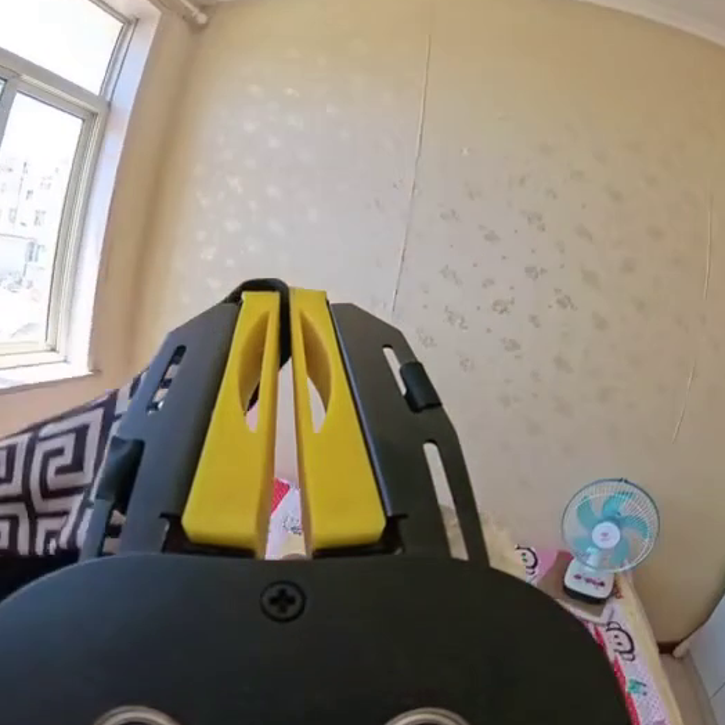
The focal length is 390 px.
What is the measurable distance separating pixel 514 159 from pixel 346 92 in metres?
1.025

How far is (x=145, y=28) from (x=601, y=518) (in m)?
3.838

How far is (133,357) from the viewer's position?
2.385 metres

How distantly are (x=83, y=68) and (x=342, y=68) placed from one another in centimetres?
168.3

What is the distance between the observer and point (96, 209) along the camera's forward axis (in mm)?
1906

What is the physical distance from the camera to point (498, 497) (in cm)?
200.5

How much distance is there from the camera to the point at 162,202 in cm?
222.7

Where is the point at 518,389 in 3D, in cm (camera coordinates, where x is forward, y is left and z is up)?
(193.1, -79.0, -15.0)

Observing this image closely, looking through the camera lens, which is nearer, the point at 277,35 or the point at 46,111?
the point at 46,111

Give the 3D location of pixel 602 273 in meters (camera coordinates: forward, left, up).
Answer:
(1.770, -1.231, 0.395)

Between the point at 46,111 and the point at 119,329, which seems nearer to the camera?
the point at 46,111

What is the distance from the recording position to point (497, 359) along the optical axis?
1.938 m

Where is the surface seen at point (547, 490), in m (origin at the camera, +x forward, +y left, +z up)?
(1.947, -0.990, -0.687)

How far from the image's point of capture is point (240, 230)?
84.11 inches

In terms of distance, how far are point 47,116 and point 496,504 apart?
3.348m

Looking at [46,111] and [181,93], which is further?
[181,93]

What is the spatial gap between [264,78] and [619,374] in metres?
2.674

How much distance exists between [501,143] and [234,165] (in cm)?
157.4

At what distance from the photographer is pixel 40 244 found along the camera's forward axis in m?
1.706

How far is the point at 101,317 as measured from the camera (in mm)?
2052

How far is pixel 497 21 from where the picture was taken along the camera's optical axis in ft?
5.462
